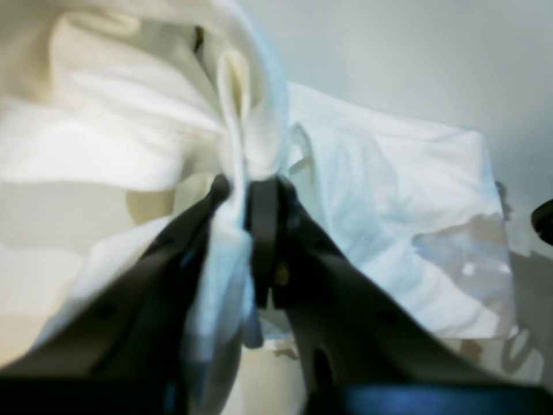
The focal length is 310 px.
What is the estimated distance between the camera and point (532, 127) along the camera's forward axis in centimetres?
32.1

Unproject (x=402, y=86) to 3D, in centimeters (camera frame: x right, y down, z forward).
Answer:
(10.6, -10.3, 27.5)

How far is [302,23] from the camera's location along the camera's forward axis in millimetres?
249

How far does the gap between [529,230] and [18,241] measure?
1.368 feet

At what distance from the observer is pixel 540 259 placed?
31.2 cm

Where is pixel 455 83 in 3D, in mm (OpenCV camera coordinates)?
(161, -112, 294)

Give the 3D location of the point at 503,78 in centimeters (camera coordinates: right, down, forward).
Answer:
(21.7, -12.4, 31.4)

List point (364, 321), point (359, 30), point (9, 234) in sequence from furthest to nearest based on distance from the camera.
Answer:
1. point (359, 30)
2. point (9, 234)
3. point (364, 321)

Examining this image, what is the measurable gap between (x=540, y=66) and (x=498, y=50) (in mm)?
56

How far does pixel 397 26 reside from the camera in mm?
280

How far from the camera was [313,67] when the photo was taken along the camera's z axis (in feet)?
0.815

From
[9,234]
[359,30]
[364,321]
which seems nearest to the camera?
[364,321]

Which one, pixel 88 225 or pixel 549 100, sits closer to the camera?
pixel 88 225

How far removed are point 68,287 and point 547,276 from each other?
1.340 ft

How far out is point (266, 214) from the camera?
0.317 ft

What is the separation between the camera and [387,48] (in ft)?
0.899

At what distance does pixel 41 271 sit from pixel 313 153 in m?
0.182

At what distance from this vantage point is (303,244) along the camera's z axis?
0.284 ft

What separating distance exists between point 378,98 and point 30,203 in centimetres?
26.4

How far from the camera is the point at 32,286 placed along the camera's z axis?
0.578ft

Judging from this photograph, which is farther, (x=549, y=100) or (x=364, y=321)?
(x=549, y=100)

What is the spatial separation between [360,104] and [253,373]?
220 millimetres
